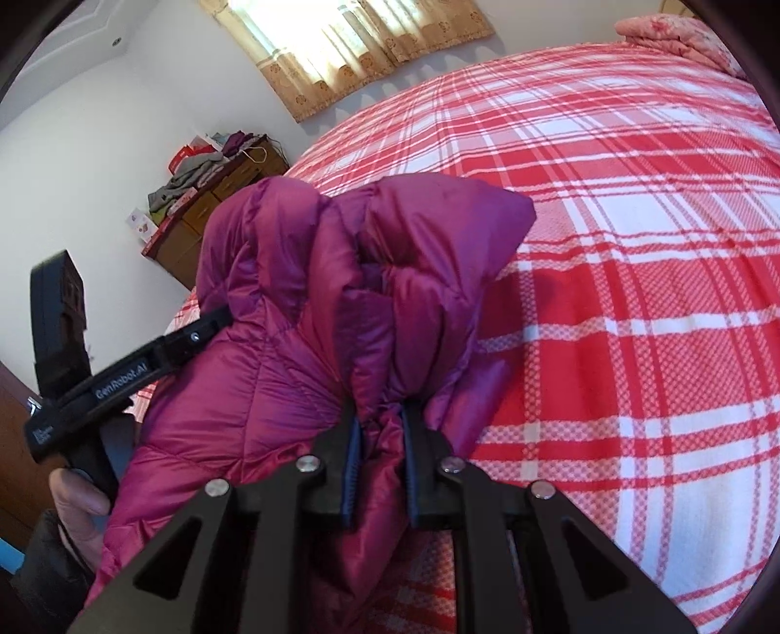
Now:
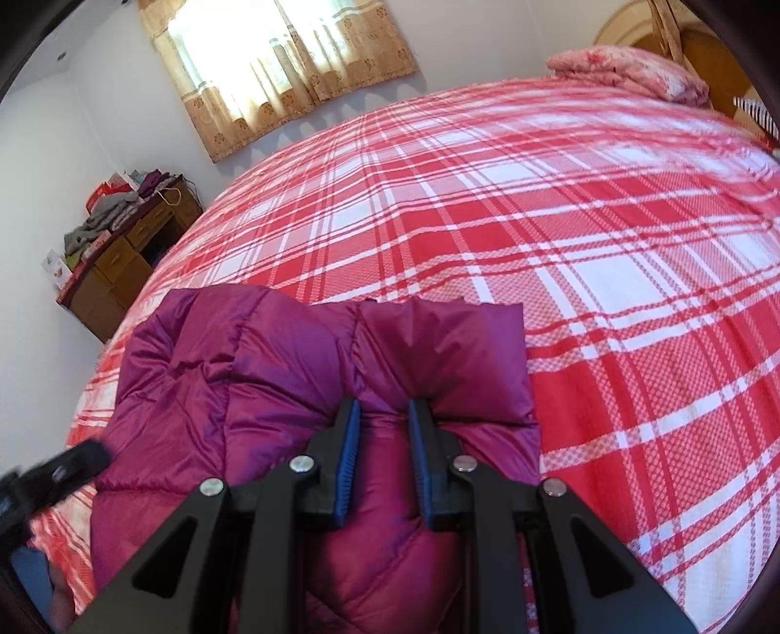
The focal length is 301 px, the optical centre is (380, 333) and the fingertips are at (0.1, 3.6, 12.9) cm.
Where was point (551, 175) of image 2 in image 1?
[597, 129]
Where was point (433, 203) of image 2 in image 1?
[490, 151]
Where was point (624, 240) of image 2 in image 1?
[651, 182]
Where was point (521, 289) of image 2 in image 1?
[547, 213]
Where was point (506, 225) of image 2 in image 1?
[547, 167]
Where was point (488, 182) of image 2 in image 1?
[539, 134]
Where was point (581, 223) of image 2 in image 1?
[614, 167]
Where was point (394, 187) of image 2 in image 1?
[460, 139]
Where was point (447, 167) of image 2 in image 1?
[508, 122]
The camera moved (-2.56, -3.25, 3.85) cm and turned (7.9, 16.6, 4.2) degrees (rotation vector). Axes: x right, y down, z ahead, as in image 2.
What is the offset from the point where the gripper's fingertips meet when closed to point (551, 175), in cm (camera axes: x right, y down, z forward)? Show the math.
Same point in image 1: (597, 129)
Lens distortion: too large to triangulate
Estimated depth ≈ 20.8 cm
Right of the camera ≈ 15.3 cm
Down from the camera ≈ -14.1 cm
From the fingertips = (right, down, depth) − fingertips = (15.3, -14.1, 20.8) − (0.1, 3.6, 12.9) = (15.2, -17.7, 7.9) cm
If I closed now, would that point be between the fingertips? no
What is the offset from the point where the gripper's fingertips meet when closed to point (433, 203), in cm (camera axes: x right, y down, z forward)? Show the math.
Same point in image 1: (490, 151)
Lens distortion: too large to triangulate
Estimated depth ≈ 23.4 cm
Right of the camera ≈ 4.5 cm
Down from the camera ≈ -11.0 cm
From the fingertips = (right, down, depth) − fingertips = (4.5, -11.0, 23.4) − (0.1, 3.6, 12.9) = (4.4, -14.6, 10.5) cm
If I closed now, would that point be between the fingertips? no
